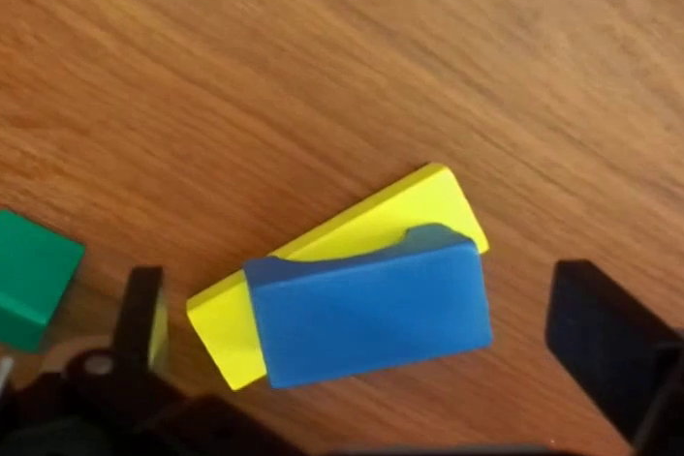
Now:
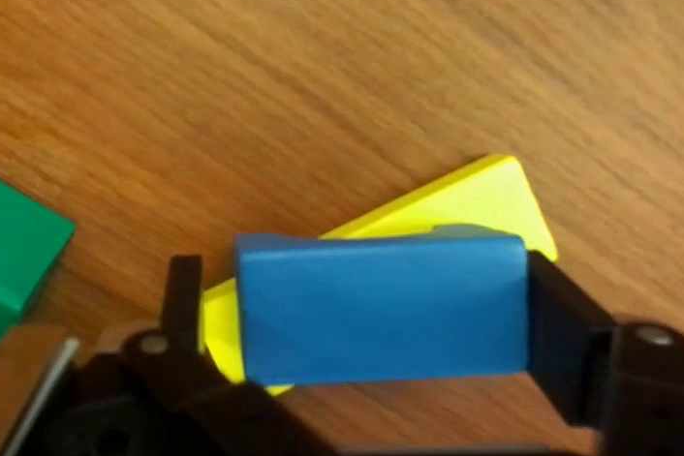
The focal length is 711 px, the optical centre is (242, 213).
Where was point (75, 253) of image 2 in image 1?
[87, 271]
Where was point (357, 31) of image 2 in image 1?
[311, 67]
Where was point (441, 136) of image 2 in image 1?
[388, 150]
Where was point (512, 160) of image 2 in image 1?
[446, 169]
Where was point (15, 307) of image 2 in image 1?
[41, 322]
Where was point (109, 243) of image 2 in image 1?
[115, 260]
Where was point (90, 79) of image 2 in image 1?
[88, 125]
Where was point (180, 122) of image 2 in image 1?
[167, 155]
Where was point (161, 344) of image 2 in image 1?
on the gripper
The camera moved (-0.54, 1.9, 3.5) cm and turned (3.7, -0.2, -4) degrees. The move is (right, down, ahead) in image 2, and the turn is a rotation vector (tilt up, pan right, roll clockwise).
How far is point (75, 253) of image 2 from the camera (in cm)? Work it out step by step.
Match in image 1: (87, 271)
Lens distortion: small
Without the rotation = (87, 271) rotated by (-3.7, 0.2, 4) degrees = (83, 306)
Parallax in y = 306 - 253 = 53 px
Pixels from centre = 306 - 213 = 93 px
Depth = (focal length · move down - pixels from centre · move ahead) / parallax = (711 · 1.9 - 93 · 3.5) / 53 = (1350.9 - 325.5) / 53 = 1025.4 / 53 = 19.3 cm
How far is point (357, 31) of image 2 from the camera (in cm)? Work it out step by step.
Match in image 1: (311, 67)
Lens distortion: small
Without the rotation = (311, 67) rotated by (-3.7, 0.2, 4) degrees = (321, 119)
Parallax in y = 119 - 31 = 88 px
Pixels from centre = 119 - 213 = -94 px
Depth = (focal length · move down - pixels from centre · move ahead) / parallax = (711 · 1.9 - (-94) · 3.5) / 88 = (1350.9 - (-329)) / 88 = 1679.9 / 88 = 19.1 cm
